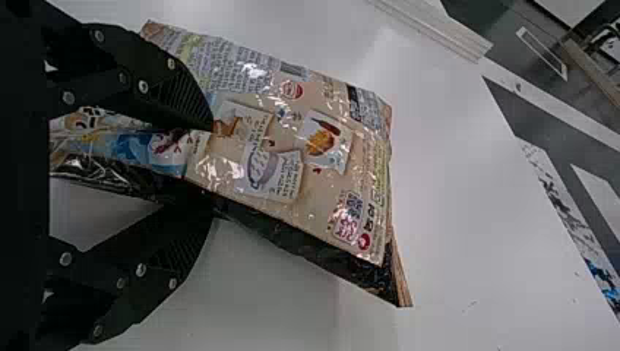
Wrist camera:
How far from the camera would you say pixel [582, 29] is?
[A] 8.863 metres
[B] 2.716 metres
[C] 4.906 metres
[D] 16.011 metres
[A]
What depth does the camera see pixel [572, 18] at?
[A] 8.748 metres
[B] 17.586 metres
[A]
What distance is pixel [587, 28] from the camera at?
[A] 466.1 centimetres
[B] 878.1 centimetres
[B]
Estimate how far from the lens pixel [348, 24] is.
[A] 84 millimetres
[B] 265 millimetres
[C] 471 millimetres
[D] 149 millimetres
[C]
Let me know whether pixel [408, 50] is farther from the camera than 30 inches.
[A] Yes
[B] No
[B]
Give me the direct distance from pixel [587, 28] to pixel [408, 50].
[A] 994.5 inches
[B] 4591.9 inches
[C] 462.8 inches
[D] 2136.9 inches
[C]
